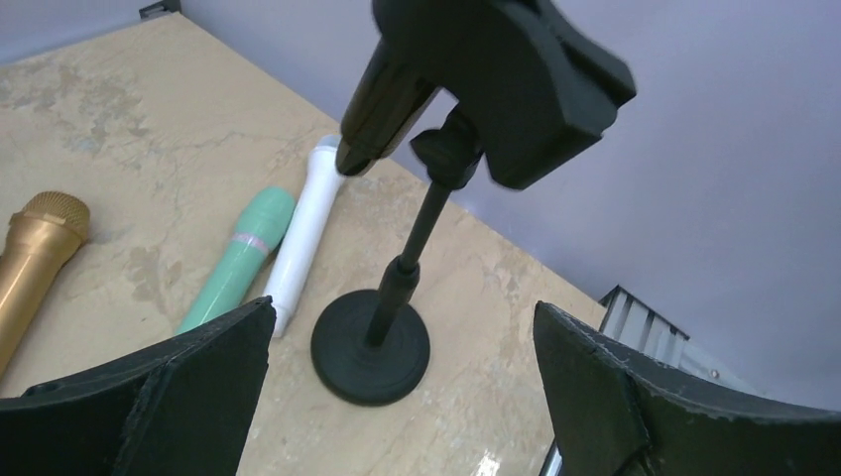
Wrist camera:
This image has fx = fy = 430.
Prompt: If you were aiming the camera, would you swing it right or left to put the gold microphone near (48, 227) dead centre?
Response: left

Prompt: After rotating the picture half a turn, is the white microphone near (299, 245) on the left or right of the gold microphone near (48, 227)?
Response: left

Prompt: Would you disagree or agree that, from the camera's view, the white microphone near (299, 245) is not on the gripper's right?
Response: agree

